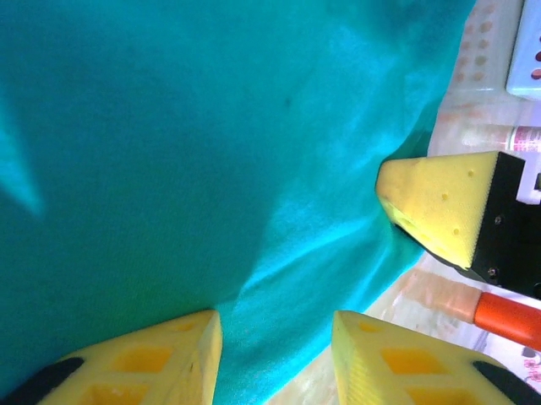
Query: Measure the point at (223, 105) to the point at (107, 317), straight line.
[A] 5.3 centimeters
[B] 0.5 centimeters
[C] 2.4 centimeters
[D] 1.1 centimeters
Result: A
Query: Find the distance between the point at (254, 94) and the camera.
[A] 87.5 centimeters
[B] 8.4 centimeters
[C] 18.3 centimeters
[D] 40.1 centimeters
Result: B
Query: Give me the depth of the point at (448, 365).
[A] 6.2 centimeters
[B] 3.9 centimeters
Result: A
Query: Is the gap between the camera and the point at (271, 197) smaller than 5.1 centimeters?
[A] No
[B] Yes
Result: A
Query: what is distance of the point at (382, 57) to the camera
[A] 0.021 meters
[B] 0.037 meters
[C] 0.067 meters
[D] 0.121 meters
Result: D
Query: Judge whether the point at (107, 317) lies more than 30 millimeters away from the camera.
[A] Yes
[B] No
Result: A
